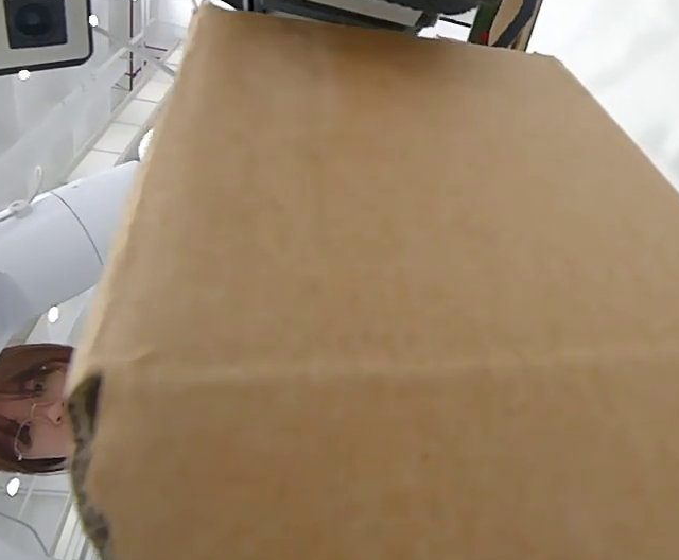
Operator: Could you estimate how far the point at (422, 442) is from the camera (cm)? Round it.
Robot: 6 centimetres
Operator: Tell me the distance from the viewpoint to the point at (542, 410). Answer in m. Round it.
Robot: 0.06 metres
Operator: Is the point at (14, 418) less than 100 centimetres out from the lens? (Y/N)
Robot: Y
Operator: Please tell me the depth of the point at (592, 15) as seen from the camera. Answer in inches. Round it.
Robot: 15 inches
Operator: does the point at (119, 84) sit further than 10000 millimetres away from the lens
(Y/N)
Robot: N
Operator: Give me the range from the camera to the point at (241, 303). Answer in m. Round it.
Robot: 0.07 metres
